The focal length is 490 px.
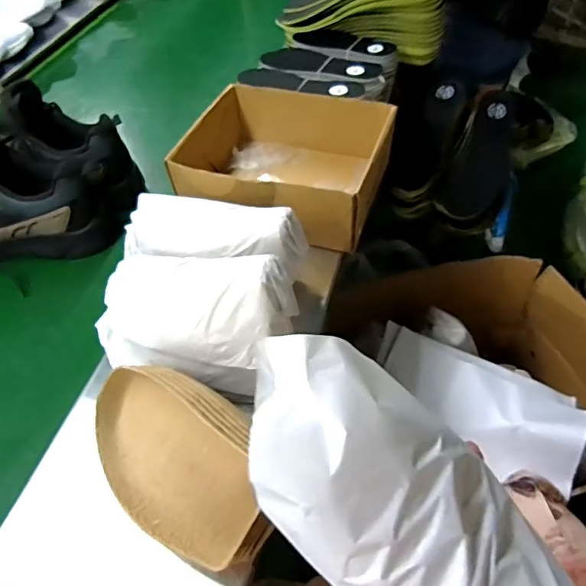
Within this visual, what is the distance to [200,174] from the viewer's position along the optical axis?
24.61 inches

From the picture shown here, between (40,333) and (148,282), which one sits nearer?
(148,282)

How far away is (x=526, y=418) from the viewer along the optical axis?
0.72 meters

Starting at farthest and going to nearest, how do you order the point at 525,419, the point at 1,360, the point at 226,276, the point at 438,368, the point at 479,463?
the point at 438,368 → the point at 525,419 → the point at 1,360 → the point at 226,276 → the point at 479,463

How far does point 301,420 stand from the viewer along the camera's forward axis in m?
0.21

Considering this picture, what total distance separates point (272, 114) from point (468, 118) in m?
0.48

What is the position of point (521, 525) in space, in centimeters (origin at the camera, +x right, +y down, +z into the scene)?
(11.4, 11.6, 24.3)

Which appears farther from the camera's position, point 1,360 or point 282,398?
point 1,360

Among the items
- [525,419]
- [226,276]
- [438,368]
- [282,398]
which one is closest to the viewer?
[282,398]

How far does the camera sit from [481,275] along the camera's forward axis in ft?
3.15

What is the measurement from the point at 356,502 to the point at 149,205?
0.47 m

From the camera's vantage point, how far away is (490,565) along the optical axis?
21.7 cm

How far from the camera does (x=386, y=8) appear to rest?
34.73 inches

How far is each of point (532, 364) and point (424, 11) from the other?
29.42 inches

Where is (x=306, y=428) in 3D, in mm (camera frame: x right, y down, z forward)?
(6, 58, 206)

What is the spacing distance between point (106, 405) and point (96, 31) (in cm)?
110.1

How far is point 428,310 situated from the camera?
2.987 ft

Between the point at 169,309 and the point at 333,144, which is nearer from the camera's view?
the point at 169,309

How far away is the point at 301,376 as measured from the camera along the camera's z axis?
8.41 inches

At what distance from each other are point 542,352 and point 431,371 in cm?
37.3

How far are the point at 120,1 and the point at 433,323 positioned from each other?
110.8 cm

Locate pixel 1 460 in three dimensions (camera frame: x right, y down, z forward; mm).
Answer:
(-326, 187, 544)

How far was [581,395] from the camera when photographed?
0.96 m
